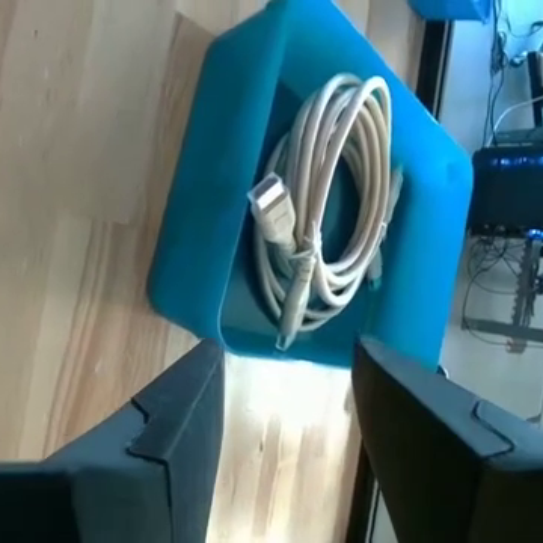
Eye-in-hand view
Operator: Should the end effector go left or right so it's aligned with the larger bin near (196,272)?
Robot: Left, I think.
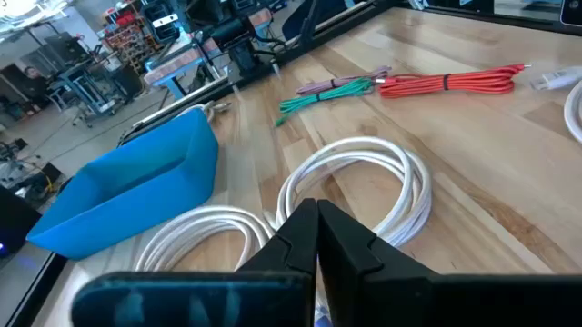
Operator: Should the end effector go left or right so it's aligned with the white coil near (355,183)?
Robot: Right, I think.
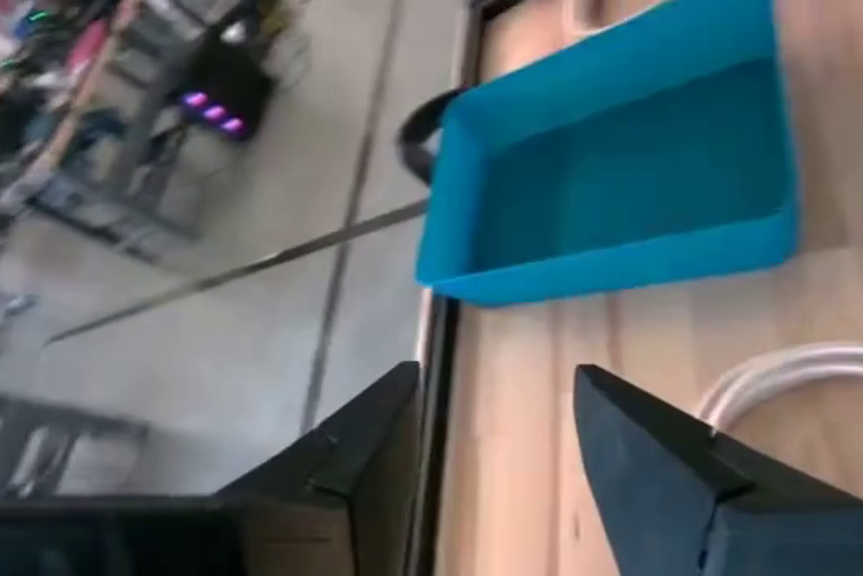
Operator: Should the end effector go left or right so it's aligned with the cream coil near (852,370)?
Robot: Right, I think.
